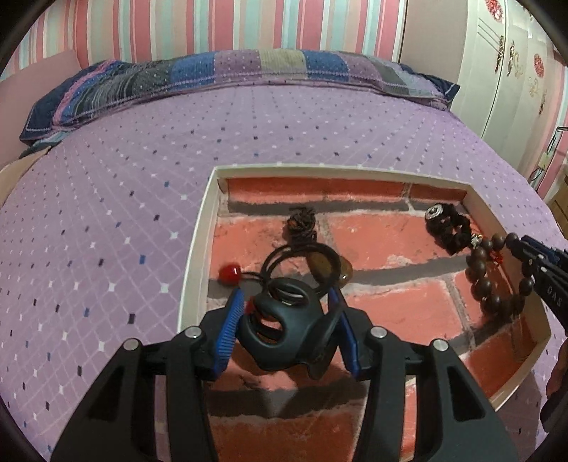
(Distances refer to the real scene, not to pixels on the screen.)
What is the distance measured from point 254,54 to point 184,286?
0.831 metres

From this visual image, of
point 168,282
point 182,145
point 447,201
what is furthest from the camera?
point 182,145

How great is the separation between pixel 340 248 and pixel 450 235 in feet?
0.409

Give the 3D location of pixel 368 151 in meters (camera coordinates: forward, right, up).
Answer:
(0.302, 0.129, 0.126)

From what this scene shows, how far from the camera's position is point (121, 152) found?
295 millimetres

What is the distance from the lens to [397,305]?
0.142m

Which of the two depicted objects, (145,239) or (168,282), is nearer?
(168,282)

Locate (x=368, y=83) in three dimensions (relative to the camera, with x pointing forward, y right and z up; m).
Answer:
(0.677, 0.336, 0.599)

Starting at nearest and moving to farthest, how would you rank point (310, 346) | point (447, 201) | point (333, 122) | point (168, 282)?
point (310, 346), point (168, 282), point (447, 201), point (333, 122)

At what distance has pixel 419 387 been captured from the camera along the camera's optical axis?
53 mm

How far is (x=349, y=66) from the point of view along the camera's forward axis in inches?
25.36

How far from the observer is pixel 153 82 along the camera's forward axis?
0.546m

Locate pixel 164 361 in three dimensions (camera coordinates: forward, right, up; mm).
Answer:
(60, -43, -46)

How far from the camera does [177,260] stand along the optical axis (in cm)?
15.8

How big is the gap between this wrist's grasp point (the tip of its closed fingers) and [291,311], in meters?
0.039

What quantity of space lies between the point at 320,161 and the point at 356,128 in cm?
17.1

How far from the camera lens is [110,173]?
0.252m

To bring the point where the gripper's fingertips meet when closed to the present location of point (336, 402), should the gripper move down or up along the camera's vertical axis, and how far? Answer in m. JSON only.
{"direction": "down", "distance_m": 0.065}

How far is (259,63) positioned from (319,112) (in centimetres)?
39.8

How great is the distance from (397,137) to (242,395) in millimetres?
458

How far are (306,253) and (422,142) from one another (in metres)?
0.404

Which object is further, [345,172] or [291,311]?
[345,172]

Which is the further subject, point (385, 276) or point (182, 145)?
point (182, 145)

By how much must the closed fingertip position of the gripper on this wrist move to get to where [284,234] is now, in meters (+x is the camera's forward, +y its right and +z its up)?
(0.052, 0.000, 0.034)

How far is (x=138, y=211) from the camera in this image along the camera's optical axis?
19.5 cm

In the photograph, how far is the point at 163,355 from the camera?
63mm

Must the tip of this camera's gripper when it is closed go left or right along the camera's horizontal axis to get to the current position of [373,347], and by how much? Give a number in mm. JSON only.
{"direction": "right", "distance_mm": 33}
